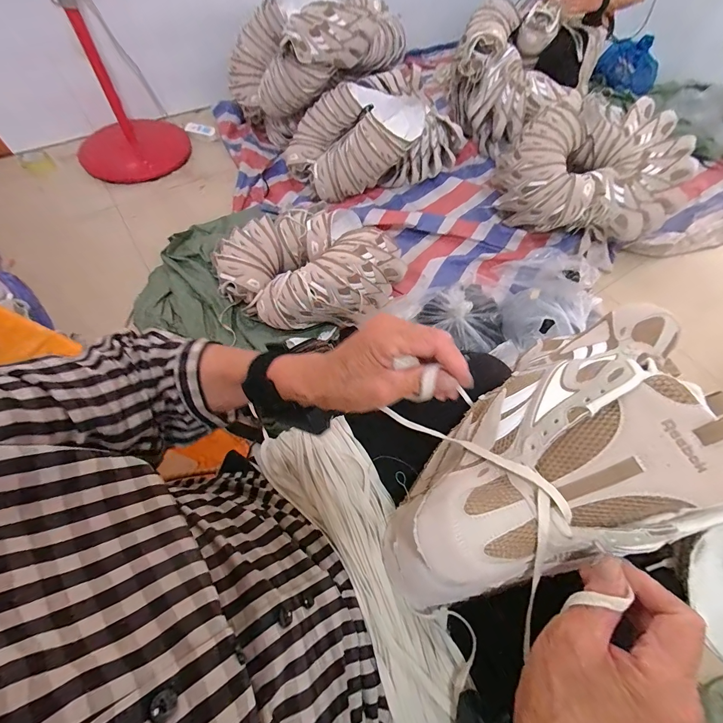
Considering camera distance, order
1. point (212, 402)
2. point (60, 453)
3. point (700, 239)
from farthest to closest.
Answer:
point (700, 239), point (212, 402), point (60, 453)

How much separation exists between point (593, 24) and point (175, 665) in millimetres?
2157

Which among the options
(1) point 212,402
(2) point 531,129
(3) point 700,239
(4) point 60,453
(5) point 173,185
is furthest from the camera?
(5) point 173,185

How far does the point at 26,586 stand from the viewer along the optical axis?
168 mm

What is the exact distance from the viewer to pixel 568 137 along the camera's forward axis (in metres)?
1.151

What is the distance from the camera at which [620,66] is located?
1.727m

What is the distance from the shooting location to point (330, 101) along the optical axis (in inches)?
50.98

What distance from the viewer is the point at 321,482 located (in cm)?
37.0

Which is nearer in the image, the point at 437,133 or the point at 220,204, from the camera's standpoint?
the point at 437,133

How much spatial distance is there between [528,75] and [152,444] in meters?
1.750

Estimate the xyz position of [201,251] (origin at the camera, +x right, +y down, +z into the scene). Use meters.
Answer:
(-0.527, -0.363, 1.130)

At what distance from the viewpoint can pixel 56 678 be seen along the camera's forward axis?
14.8cm

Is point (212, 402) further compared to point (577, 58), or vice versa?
point (577, 58)

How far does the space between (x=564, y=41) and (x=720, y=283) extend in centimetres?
114.7

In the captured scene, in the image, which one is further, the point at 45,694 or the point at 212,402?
the point at 212,402

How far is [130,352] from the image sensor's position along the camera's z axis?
1.025ft

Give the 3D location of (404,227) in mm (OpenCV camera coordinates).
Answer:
(155, -485, 1244)

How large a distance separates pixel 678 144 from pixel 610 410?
135.8 centimetres

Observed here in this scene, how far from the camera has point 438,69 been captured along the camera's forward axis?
1956mm

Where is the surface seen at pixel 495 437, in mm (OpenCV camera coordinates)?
(113, 64, 290)

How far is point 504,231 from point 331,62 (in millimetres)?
885

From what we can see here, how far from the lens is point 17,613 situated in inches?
6.26

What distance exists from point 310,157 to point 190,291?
28.35 inches
